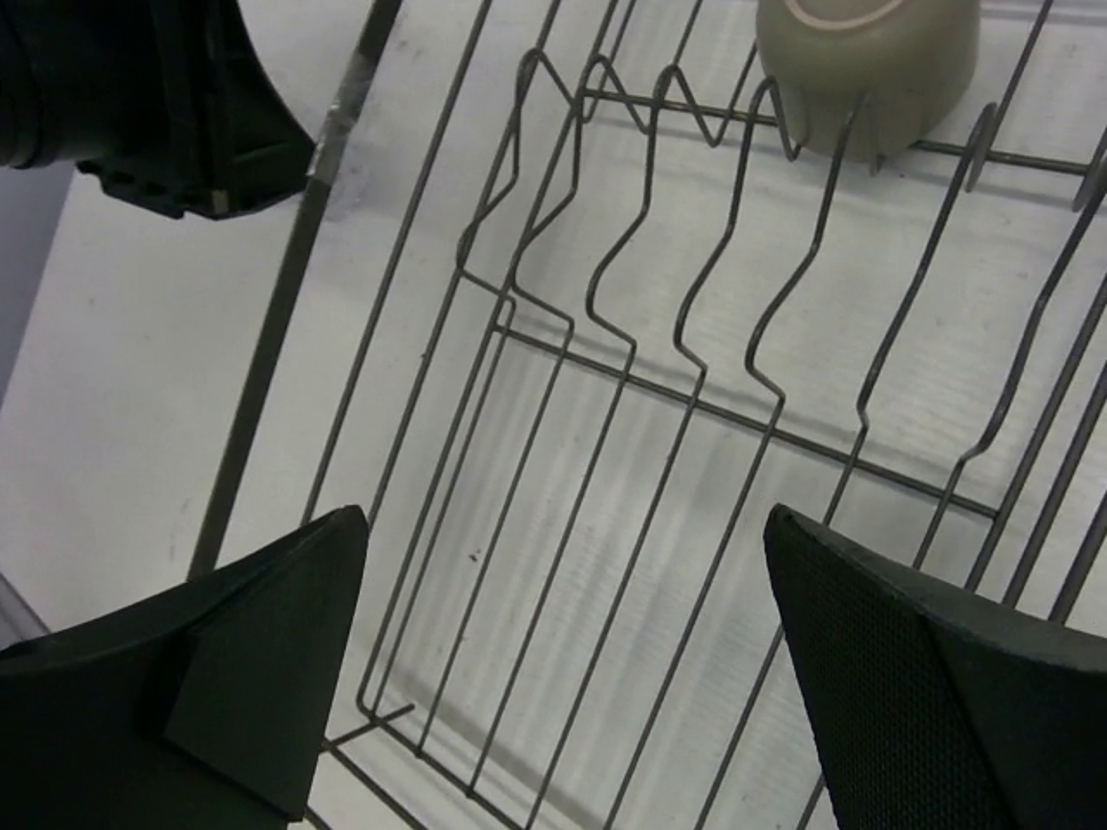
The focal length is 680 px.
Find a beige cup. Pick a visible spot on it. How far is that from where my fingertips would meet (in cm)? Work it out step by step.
Where the fingertips would meet: pixel (560, 507), depth: about 14.9 cm
Beige cup: pixel (827, 51), depth: about 19.6 cm
Forward = object depth - fingertip depth = 19.6 - 14.9 = 4.7 cm
Right of the fingertips: about 7.7 cm
Down from the fingertips: about -12.7 cm
Total distance = sqrt(forward^2 + right^2 + down^2) = sqrt(4.7^2 + 7.7^2 + (-12.7)^2) = 15.6 cm
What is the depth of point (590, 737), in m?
0.290
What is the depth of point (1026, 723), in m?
0.066
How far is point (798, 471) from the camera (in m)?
0.260
